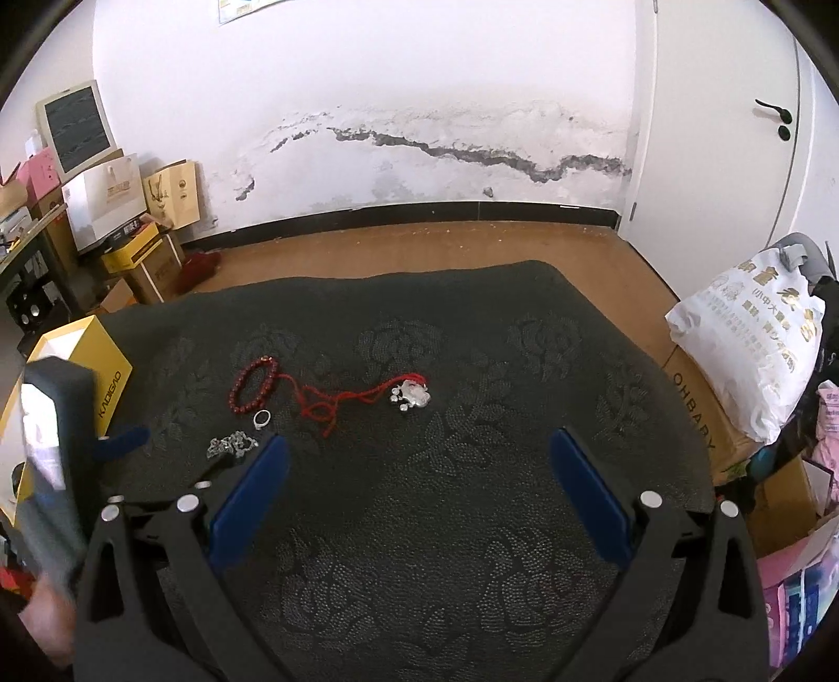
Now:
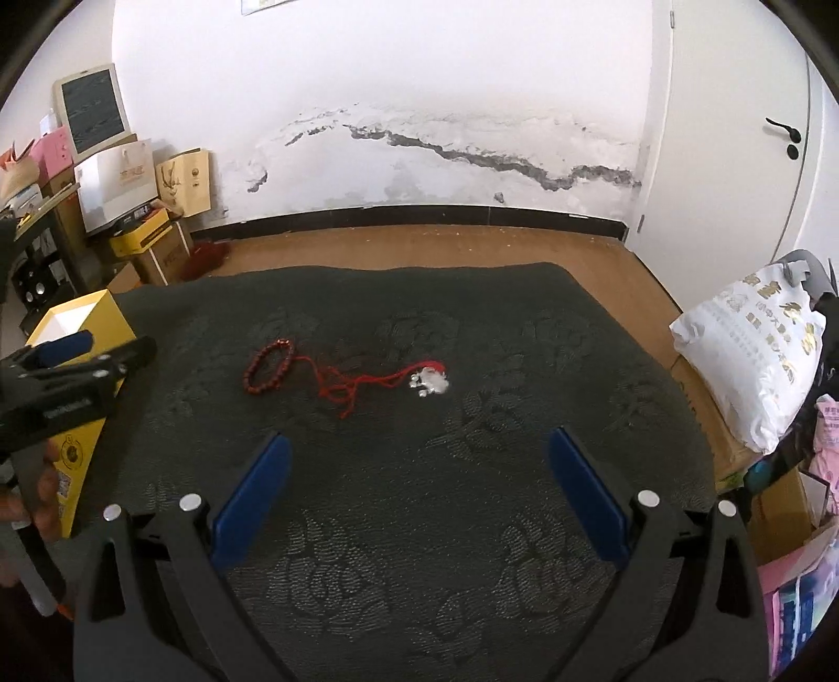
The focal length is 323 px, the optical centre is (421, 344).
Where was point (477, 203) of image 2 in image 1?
[467, 199]
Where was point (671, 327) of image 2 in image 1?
[667, 317]
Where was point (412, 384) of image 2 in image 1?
[393, 398]
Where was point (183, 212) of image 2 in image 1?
[173, 224]
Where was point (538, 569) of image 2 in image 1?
[523, 584]
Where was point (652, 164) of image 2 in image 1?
[641, 151]
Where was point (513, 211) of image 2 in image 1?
[503, 205]
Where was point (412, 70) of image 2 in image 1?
[393, 68]
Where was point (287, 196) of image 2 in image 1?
[274, 202]
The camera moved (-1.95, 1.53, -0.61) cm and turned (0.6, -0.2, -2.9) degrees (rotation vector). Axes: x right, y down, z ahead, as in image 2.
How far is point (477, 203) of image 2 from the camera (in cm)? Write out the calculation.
Same point in image 1: (467, 199)
Lens distortion: too large to triangulate
Depth by eye ≈ 148.7 cm
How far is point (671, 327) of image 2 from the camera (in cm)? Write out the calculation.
Same point in image 1: (667, 317)
Lens distortion: too large to triangulate
Depth by eye ≈ 64.7 cm
